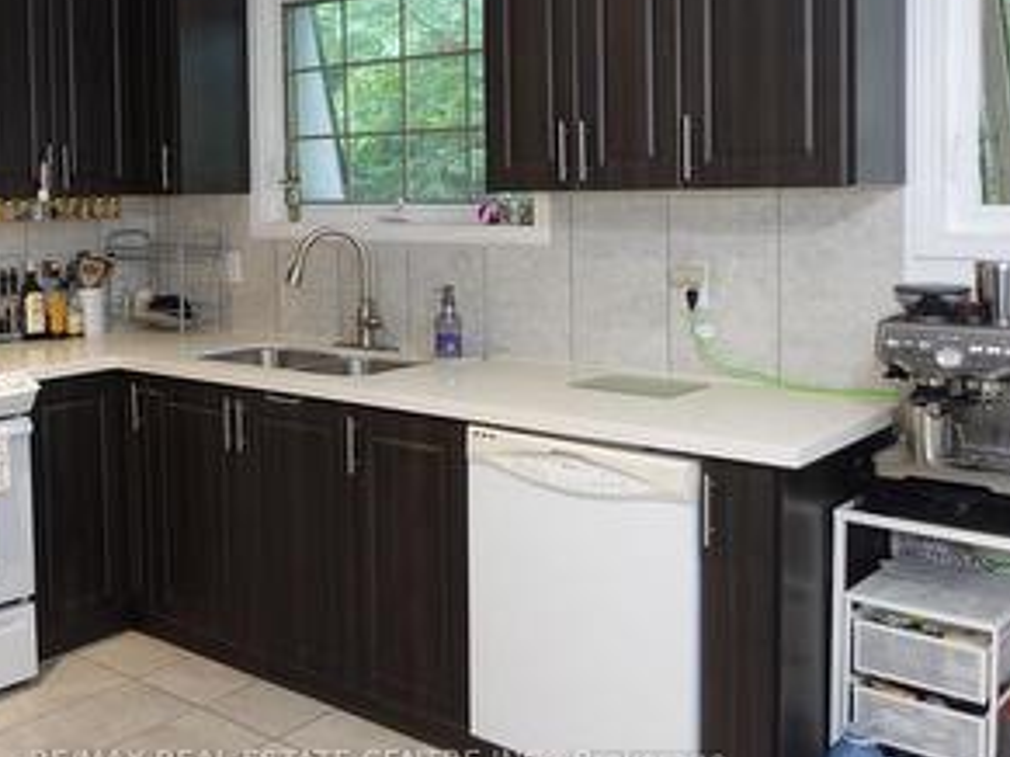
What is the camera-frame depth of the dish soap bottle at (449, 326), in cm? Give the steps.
Opposite edges: (448, 283), (448, 358)
Actual span across the line of sight ~ 23.0 cm
Apparent span = 358 - 283 = 75 px
Focal length ~ 1170 px
Distance from the camera = focal length * actual span / apparent span = 1170 * 23.0 / 75 = 358.8 cm
